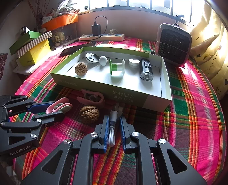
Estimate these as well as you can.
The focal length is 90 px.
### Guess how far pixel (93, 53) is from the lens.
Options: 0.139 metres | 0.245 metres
0.245 metres

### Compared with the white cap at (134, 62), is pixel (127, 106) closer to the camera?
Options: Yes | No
Yes

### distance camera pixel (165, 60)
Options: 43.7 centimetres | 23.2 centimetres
23.2 centimetres

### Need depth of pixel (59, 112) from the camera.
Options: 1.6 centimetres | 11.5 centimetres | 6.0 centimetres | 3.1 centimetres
11.5 centimetres

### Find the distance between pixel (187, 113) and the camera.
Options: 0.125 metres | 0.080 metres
0.125 metres

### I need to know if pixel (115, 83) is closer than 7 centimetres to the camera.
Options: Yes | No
No

